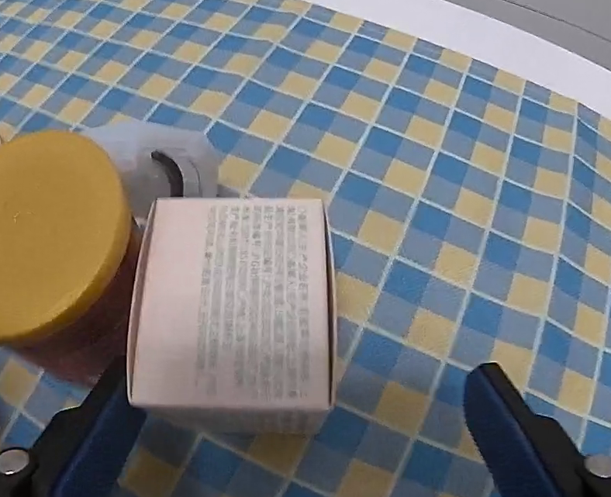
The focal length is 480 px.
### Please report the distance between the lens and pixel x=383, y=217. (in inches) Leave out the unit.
6.7

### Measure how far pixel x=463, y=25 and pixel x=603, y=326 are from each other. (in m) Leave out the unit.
0.171

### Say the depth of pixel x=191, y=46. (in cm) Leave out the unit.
21.3

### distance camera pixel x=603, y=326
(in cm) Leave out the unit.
15.2

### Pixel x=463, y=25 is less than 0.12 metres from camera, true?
no

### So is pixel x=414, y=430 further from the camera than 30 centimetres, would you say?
no

